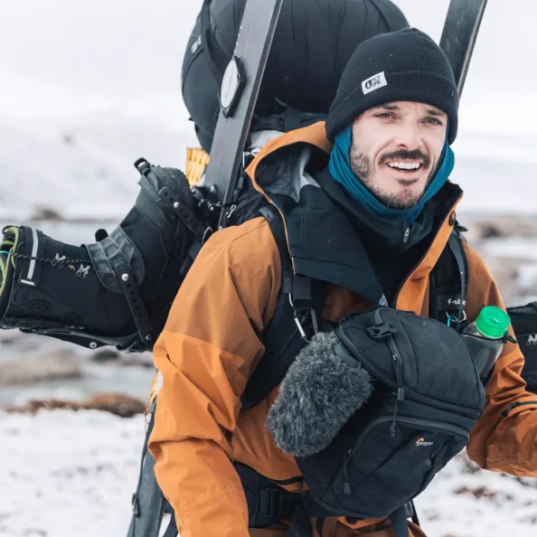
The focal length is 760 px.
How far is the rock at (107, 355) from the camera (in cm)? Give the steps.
Edge pixels: (90, 358), (120, 354)
Actual size ≈ 36.4 cm
Size in the image = √((120 − 90)² + (358 − 354)²) = 30 px
Depth = focal length × actual size / size in the image = 760 × 36.4 / 30 = 922.1 cm
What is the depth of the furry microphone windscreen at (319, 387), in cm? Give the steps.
Edge pixels: (355, 360), (279, 448)
Actual size ≈ 23.7 cm
Size in the image = √((355 − 279)² + (448 − 360)²) = 116 px
Depth = focal length × actual size / size in the image = 760 × 23.7 / 116 = 155.3 cm
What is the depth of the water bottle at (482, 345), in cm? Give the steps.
Edge pixels: (505, 311), (477, 372)
Actual size ≈ 15.8 cm
Size in the image = √((505 − 477)² + (372 − 311)²) = 67 px
Depth = focal length × actual size / size in the image = 760 × 15.8 / 67 = 179.2 cm
